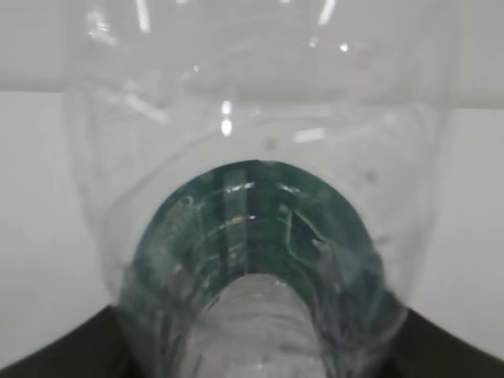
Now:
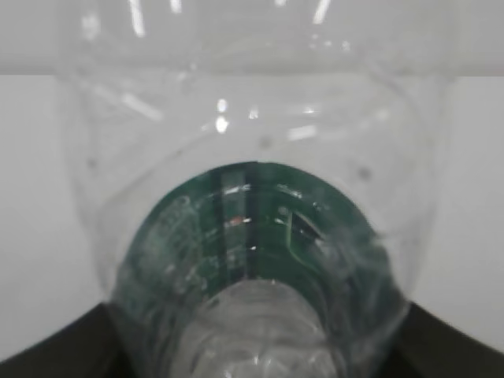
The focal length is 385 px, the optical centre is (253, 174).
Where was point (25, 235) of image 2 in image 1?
[32, 255]
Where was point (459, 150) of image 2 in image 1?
[441, 180]
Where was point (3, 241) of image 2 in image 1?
[11, 261]
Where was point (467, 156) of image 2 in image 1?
[448, 187]
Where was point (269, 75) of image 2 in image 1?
[265, 101]
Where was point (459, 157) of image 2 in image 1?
[441, 187]
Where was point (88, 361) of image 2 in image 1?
on the gripper
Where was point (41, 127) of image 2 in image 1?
[45, 147]
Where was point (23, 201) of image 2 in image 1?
[29, 222]
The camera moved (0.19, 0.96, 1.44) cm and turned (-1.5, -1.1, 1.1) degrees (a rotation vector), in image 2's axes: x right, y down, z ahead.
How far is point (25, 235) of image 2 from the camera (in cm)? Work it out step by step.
Match in image 1: (32, 255)
Lens distortion: small
Without the rotation = (32, 255) rotated by (1.5, 1.1, -1.1) degrees = (44, 248)
Parallax in x = 44 - 25 = 19 px
Pixels from centre = 44 - 253 = -209 px
Depth = (focal length * move right - pixels from centre * move ahead) / parallax = (385 * 0.19 - (-209) * 1.44) / 19 = (73.15 - (-300.96)) / 19 = 374.11 / 19 = 19.7 cm
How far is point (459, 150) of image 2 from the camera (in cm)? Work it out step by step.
Match in image 1: (441, 180)
Lens distortion: small
Without the rotation = (441, 180) rotated by (1.5, 1.1, -1.1) degrees = (450, 166)
Parallax in y = 166 - 150 = 16 px
Pixels from centre = 166 - 174 = -8 px
Depth = (focal length * move down - pixels from centre * move ahead) / parallax = (385 * 0.96 - (-8) * 1.44) / 16 = (369.6 - (-11.52)) / 16 = 381.12 / 16 = 23.8 cm
